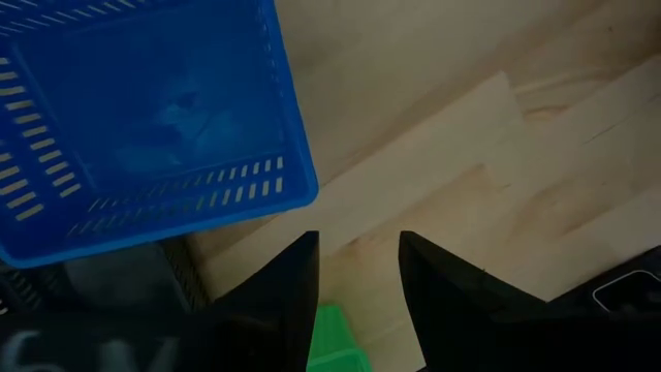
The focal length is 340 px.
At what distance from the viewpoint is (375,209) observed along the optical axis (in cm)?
23.0

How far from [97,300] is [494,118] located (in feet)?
0.980

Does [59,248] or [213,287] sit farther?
[213,287]

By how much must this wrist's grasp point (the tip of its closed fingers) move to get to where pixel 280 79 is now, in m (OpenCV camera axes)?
(-0.031, -0.063, 0.024)

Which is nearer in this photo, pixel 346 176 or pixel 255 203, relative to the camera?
pixel 255 203

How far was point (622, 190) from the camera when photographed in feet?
0.792

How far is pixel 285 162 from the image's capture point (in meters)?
0.191

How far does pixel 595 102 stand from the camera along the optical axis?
212 millimetres

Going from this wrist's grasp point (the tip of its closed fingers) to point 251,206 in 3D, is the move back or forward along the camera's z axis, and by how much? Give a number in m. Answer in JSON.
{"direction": "forward", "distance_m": 0.050}

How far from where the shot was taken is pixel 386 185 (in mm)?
223

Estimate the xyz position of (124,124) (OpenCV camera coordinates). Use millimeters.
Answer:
(-120, -37, 191)

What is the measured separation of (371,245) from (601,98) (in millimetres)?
177

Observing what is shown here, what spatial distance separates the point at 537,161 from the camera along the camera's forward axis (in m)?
0.226

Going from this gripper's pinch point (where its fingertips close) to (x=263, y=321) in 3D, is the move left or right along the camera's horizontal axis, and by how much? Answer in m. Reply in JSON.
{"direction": "left", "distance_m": 0.021}

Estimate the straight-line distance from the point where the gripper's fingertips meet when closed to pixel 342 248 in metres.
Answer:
0.133

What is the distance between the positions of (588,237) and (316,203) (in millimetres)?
213

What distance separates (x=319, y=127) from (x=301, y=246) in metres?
0.125

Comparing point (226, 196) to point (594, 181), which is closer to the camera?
point (226, 196)

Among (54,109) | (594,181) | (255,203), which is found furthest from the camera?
(594,181)

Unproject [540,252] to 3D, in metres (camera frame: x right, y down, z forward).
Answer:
(0.162, 0.049, 0.258)

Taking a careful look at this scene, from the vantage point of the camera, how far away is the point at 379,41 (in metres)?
0.187

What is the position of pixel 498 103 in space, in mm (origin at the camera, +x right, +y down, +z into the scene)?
(103, -53, 207)

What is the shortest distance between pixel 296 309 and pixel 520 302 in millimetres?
43

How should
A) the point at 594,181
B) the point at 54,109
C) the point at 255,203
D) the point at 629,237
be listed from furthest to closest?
the point at 629,237
the point at 594,181
the point at 54,109
the point at 255,203

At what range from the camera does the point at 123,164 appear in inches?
7.92

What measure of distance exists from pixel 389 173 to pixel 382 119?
0.119 feet

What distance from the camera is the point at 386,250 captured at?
9.62 inches
